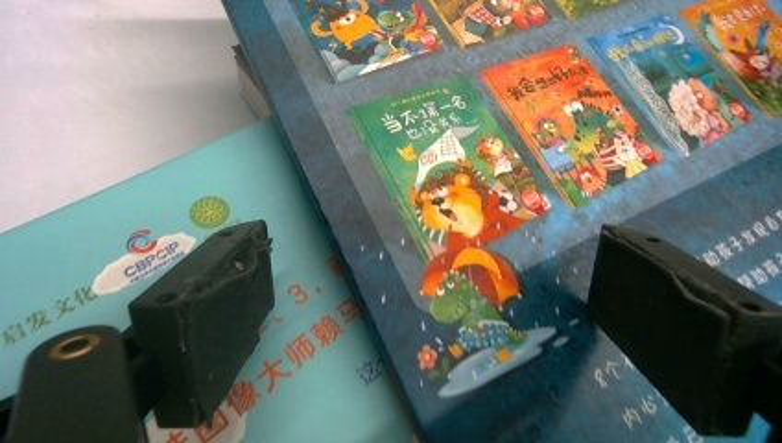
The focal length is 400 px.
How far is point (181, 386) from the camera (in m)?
0.061
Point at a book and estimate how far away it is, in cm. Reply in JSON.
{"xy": [580, 130], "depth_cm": 12.3}
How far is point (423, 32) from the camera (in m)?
0.128
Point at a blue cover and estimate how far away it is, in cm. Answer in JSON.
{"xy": [576, 395], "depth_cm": 8.3}
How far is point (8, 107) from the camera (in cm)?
13.3
